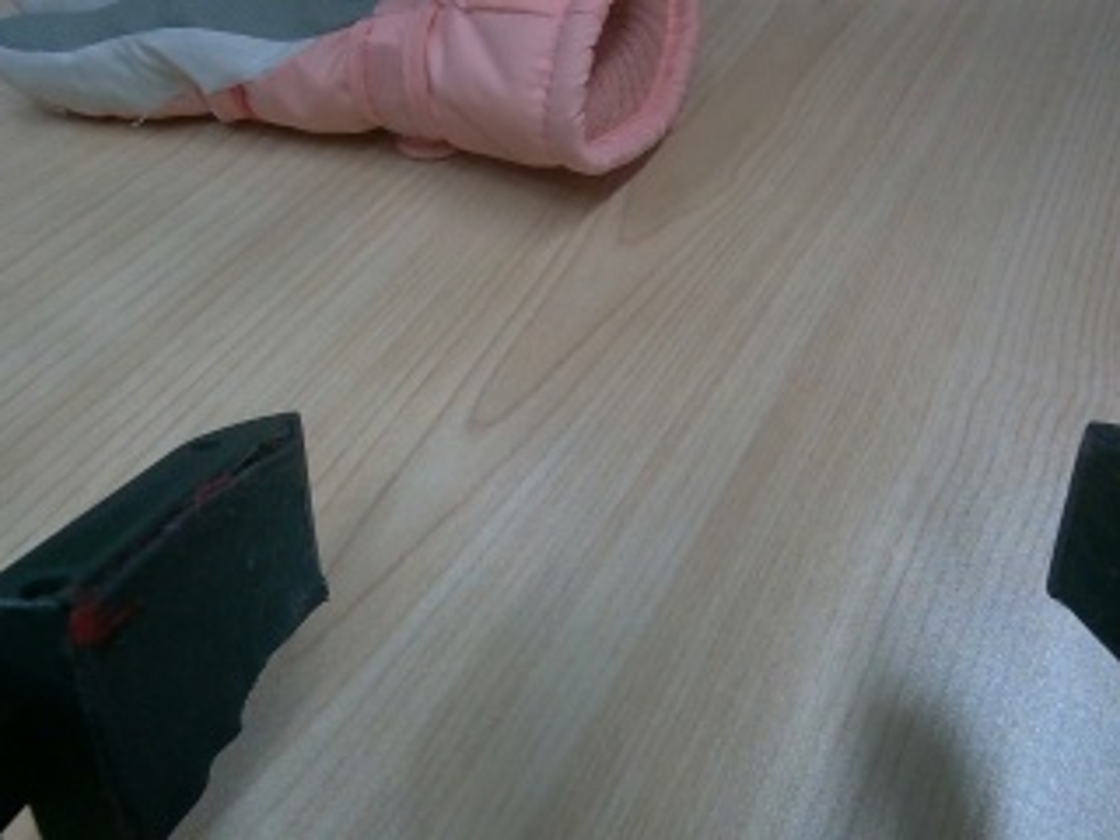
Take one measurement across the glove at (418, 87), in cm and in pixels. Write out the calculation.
True size ≈ 18.5 cm
Endpoints: (15, 87), (684, 87)
Size in the image = 684 - 15 = 669 px
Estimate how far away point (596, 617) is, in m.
0.12
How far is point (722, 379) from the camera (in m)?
0.15
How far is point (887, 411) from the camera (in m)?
0.14
